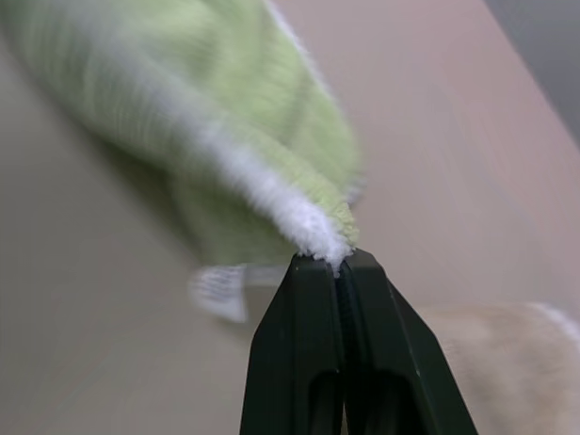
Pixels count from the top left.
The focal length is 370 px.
How much distance separates the camera from the surface at (x=298, y=296), in inches?
The surface at (x=298, y=296) appears at a camera distance of 2.7 in.

How far away from the viewer does the surface at (x=277, y=295) sit, in inches?
The surface at (x=277, y=295) has a depth from the camera of 3.0 in.

Range to the surface at (x=309, y=293), in inches?
The surface at (x=309, y=293) is at a depth of 2.8 in.

Camera-to-surface at (x=361, y=316) range, in inches?
Relative to the camera, the surface at (x=361, y=316) sits at a depth of 2.6 in.

How far apart are the surface at (x=371, y=331) and the surface at (x=375, y=343) in real space, point to point, in inches?
A string stretched from the surface at (x=371, y=331) to the surface at (x=375, y=343) would measure 0.1 in.

How far does the camera sit from the surface at (x=294, y=347), in inches?
In camera coordinates, the surface at (x=294, y=347) has a depth of 2.4 in.

